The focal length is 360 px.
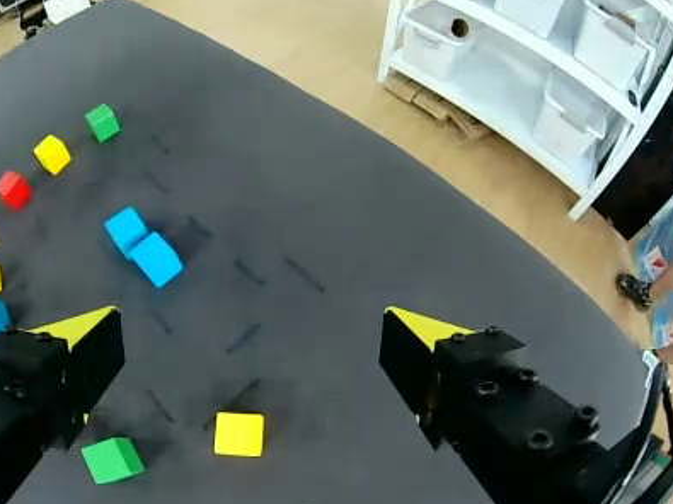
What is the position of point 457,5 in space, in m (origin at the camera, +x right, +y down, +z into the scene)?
(0.486, -0.839, 1.023)

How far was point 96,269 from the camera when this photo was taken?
27.8 centimetres

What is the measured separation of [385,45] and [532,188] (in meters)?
0.893

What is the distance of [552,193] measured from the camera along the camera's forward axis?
1.348m

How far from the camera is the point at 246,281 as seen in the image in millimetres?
297

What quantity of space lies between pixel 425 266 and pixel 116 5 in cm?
75.6

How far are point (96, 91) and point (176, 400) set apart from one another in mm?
427

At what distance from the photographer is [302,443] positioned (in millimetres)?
243

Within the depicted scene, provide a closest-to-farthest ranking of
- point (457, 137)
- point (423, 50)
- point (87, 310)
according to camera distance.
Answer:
point (87, 310)
point (423, 50)
point (457, 137)

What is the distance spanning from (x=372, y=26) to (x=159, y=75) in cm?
181.6

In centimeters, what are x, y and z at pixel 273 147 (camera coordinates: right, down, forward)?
(-6.6, -11.2, 36.9)

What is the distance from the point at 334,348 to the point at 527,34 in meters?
1.218

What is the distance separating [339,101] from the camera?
144.7 centimetres

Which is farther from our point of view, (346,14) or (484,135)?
(346,14)

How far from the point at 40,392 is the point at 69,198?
0.350 metres

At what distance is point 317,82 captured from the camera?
1.495 m

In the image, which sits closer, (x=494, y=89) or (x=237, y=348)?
(x=237, y=348)

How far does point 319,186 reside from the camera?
0.351 metres

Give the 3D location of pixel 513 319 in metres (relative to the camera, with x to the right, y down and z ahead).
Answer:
(0.168, 0.069, 0.308)

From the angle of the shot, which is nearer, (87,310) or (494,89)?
(87,310)

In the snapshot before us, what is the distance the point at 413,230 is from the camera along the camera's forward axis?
0.340m

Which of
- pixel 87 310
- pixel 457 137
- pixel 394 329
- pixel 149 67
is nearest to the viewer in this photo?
pixel 394 329

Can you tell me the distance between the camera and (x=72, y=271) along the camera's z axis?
0.893 feet
